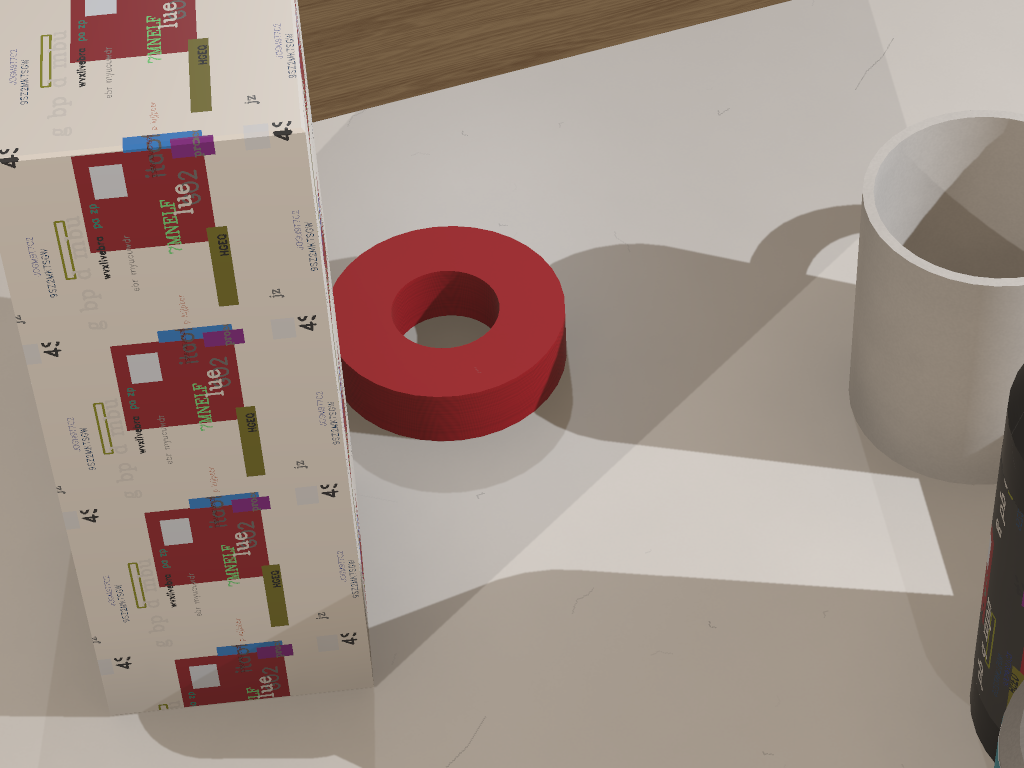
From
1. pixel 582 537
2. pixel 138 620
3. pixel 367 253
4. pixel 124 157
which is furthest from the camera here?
pixel 367 253

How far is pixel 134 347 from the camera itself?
65.9 cm

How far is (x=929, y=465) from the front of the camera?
2.635 feet

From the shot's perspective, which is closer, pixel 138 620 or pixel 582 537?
pixel 138 620

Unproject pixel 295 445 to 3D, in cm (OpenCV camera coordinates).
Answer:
(-5.3, 1.5, 69.0)

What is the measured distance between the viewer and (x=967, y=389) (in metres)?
0.776

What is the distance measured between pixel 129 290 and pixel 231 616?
4.78 inches

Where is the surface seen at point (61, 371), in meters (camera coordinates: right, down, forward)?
(-0.105, -0.003, 0.663)

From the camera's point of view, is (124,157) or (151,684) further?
(151,684)

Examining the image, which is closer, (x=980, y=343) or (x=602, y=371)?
(x=980, y=343)

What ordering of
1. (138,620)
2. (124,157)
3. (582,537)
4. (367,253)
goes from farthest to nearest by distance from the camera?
(367,253) > (582,537) > (138,620) > (124,157)

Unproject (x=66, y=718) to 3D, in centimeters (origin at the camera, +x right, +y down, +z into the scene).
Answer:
(-12.0, 9.0, 76.0)

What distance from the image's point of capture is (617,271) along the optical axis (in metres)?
0.869

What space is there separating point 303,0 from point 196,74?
182.5cm

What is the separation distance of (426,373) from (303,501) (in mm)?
119

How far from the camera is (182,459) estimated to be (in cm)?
68.9

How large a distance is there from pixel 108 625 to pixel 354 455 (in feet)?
0.376

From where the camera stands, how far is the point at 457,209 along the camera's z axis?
2.921 ft

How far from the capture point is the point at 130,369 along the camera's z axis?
66.5 centimetres

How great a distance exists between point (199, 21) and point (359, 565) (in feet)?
0.527

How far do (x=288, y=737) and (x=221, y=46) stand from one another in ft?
0.676

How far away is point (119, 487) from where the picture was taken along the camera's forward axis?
27.32 inches

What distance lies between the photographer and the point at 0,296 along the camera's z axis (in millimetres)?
872
